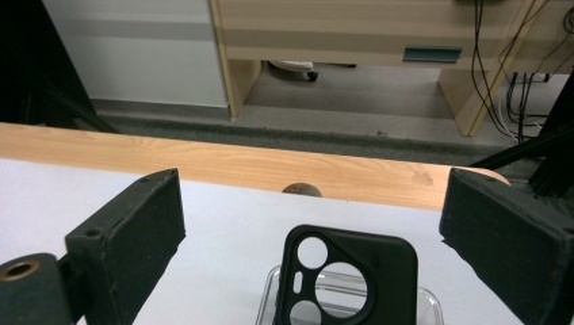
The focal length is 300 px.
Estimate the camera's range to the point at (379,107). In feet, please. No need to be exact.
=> It's about 5 ft away.
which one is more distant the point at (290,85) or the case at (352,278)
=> I think the point at (290,85).
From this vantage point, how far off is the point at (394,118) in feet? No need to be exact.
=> Looks like 5 ft.
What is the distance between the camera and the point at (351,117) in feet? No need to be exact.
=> It's about 5 ft away.
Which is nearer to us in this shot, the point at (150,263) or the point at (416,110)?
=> The nearer one is the point at (150,263).
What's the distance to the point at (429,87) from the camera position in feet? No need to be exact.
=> That's 6 ft.
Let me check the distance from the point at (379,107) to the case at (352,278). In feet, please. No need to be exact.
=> My estimate is 5 ft.
